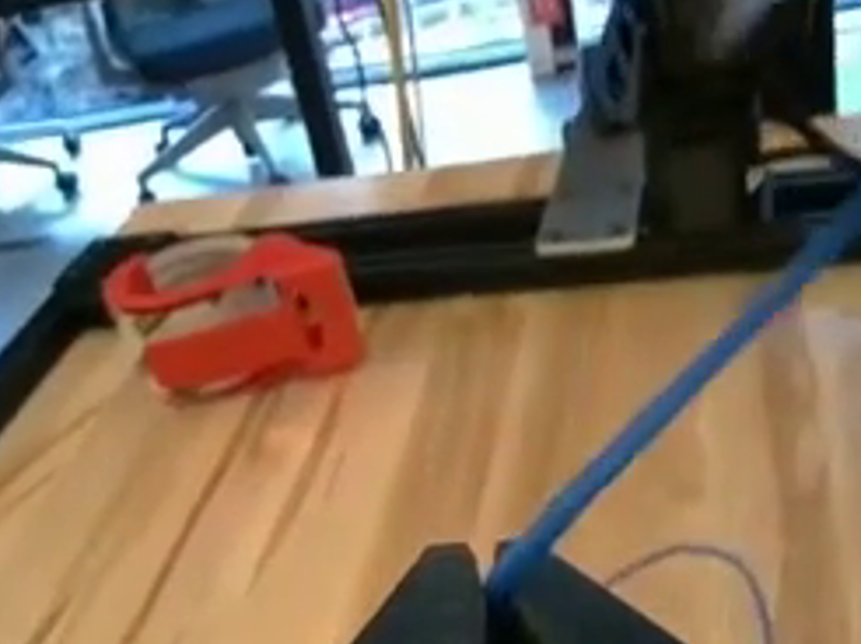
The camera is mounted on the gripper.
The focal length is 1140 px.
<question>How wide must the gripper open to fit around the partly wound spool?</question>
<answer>4.6 in</answer>
